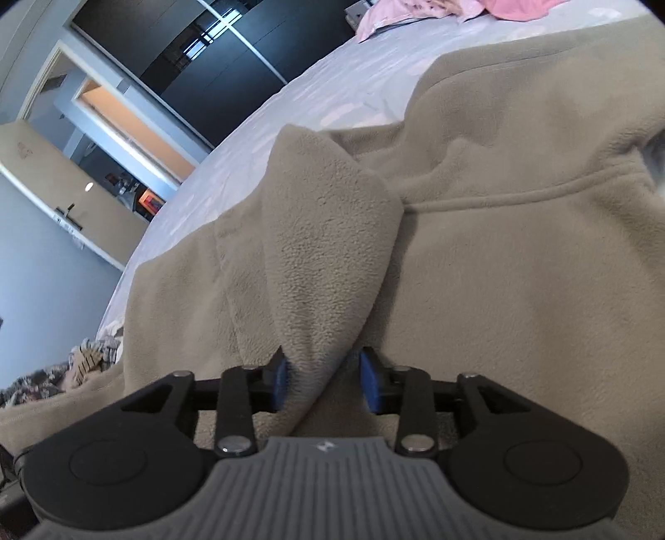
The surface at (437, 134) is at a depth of 8.3 inches.
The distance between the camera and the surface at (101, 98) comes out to 98.2 inches.
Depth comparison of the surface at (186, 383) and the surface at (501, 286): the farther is the surface at (501, 286).
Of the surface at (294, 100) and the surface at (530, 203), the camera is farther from the surface at (294, 100).
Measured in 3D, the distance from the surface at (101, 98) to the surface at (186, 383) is 165.8 inches.
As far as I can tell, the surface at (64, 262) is 57.7 inches from the camera.
